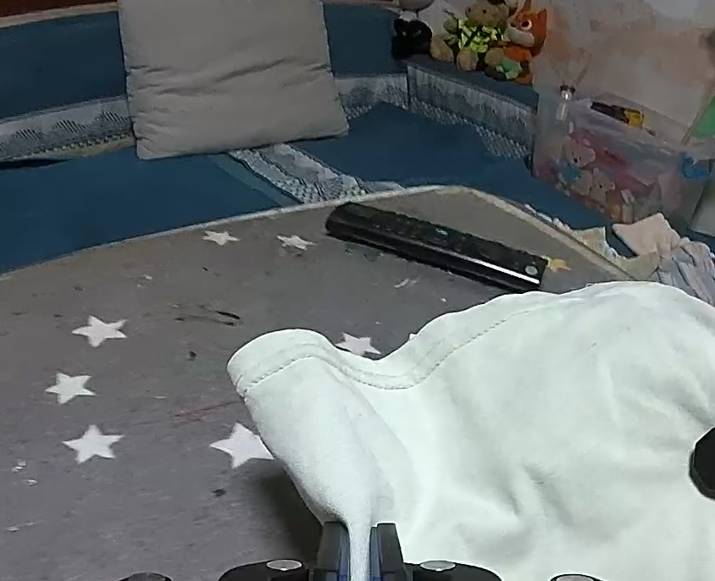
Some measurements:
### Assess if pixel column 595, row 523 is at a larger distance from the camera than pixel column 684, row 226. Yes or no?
No

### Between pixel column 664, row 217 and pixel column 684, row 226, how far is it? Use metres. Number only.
0.13

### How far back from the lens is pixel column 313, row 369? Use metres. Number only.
0.20

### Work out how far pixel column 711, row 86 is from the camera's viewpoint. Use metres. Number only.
1.33

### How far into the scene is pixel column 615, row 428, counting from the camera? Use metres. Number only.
0.17

